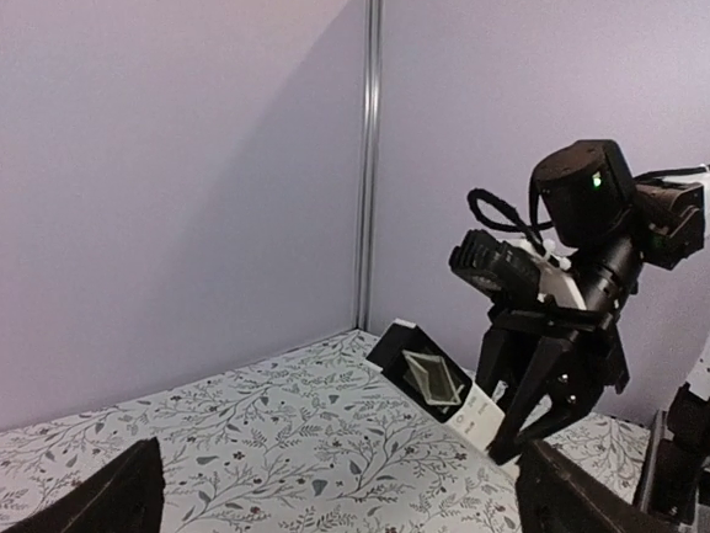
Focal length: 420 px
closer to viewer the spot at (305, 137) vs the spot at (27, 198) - the spot at (27, 198)
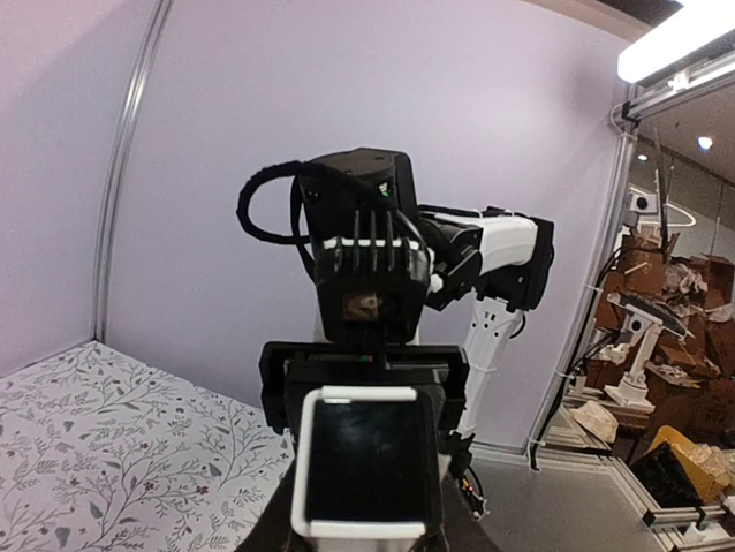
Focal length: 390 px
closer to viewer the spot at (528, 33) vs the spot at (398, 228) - the spot at (398, 228)
